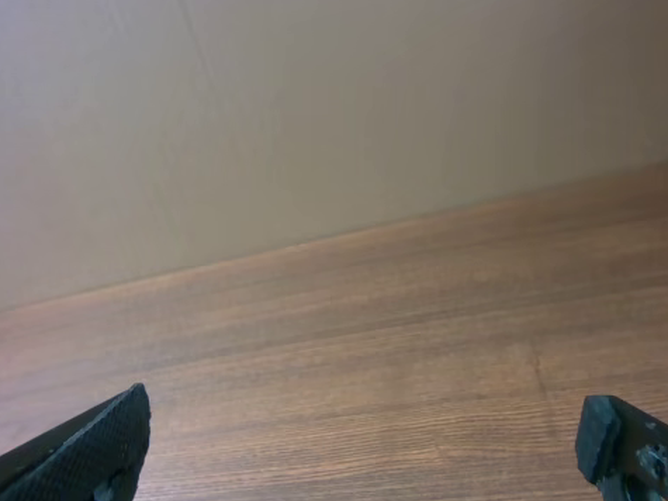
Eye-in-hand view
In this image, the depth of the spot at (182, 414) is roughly 16.0 inches.
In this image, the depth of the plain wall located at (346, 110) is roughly 22.3 inches.
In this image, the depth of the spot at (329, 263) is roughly 22.8 inches.
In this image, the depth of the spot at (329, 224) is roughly 25.3 inches.
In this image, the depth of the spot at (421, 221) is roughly 23.7 inches.
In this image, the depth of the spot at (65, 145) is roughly 25.2 inches.
